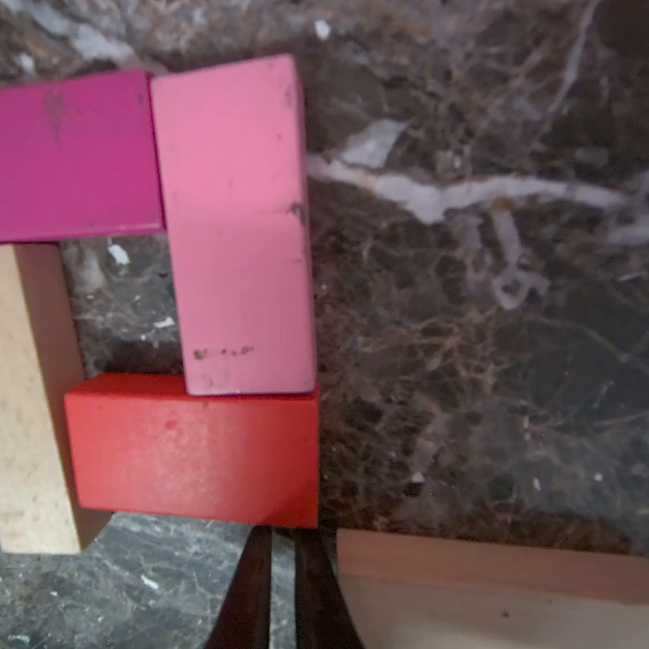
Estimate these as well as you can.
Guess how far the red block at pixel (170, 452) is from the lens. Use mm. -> 86 mm
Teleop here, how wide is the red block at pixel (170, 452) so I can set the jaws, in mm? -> 29 mm
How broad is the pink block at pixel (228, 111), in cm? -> 2.9 cm
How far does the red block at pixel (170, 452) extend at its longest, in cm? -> 6.0 cm
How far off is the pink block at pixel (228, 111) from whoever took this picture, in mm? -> 70 mm
